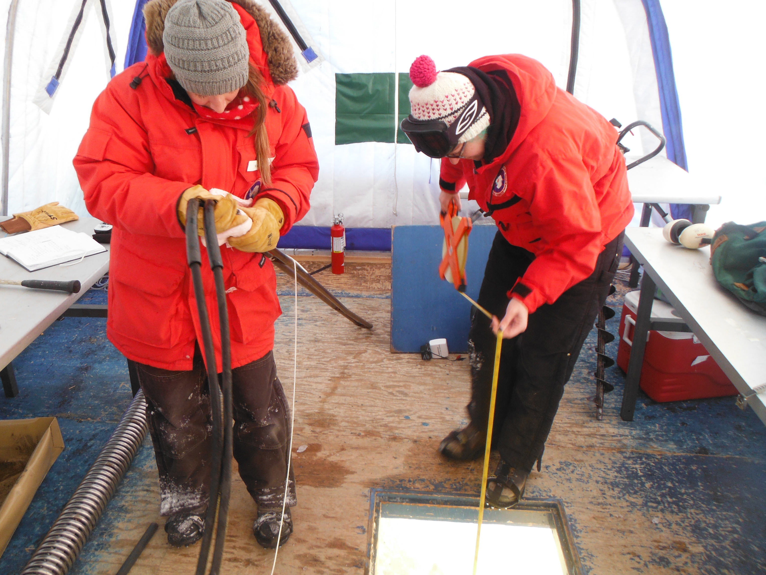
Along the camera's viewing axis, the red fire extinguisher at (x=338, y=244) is 15.0 feet out.
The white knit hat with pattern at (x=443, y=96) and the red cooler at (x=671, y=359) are 6.4 feet apart.
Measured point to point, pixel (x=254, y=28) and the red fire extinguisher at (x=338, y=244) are 8.8 feet apart.
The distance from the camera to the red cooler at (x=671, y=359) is 10.3 feet.
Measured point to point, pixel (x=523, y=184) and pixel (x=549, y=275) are 1.0 feet apart.
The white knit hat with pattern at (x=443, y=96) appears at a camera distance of 6.2 feet.
